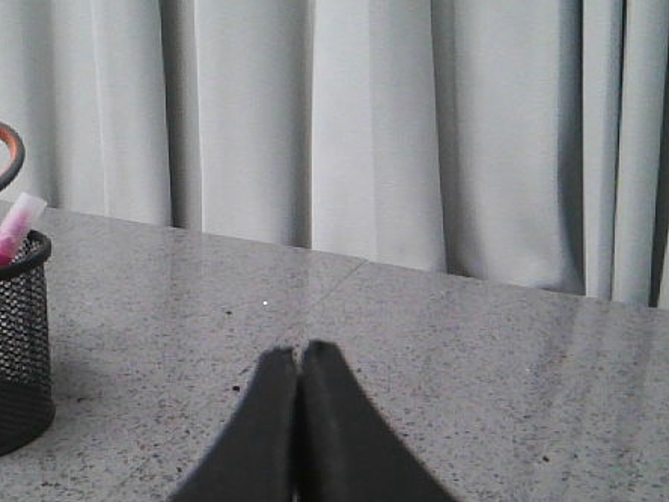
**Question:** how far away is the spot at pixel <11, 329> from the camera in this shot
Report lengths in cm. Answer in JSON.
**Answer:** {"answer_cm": 36.7}

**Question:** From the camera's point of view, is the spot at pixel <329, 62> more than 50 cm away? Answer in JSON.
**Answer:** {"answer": true}

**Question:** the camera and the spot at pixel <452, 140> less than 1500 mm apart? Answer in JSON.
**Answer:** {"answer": true}

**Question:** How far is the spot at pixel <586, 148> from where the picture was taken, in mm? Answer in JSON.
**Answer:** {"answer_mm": 619}

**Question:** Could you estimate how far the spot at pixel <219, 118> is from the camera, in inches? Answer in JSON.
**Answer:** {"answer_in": 27.5}

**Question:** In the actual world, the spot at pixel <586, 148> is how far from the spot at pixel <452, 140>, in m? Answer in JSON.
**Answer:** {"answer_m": 0.114}

